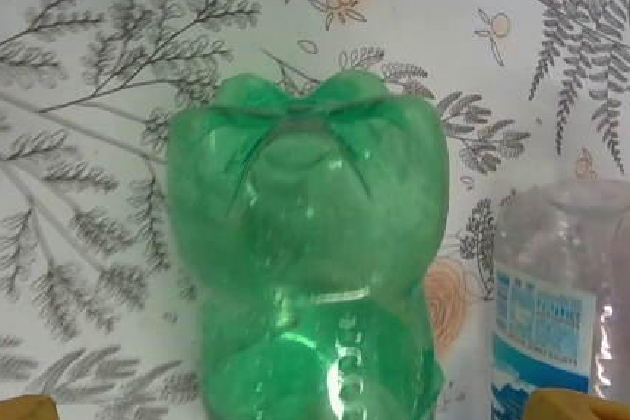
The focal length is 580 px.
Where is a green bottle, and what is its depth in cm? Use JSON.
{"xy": [309, 199], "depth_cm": 10.7}
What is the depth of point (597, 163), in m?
0.235
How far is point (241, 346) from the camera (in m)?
0.122
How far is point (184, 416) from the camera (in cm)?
17.2
